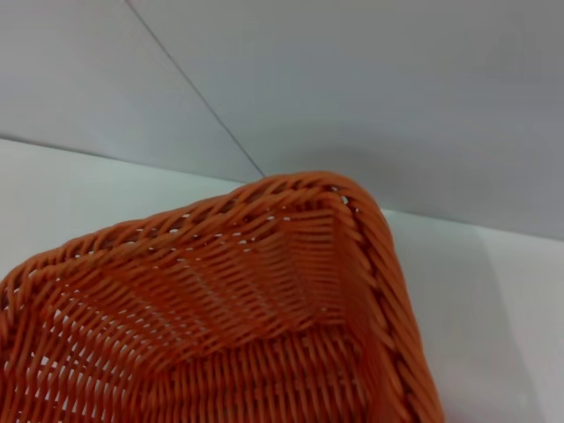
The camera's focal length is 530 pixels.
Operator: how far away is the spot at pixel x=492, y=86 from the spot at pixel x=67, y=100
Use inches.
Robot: 11.4
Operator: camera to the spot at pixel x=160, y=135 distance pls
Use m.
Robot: 0.357
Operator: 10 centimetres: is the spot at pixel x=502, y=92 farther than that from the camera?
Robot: Yep
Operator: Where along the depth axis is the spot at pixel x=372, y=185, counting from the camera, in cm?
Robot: 30.2
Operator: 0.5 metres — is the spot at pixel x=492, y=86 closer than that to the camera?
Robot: Yep
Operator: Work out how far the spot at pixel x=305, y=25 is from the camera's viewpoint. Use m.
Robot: 0.207
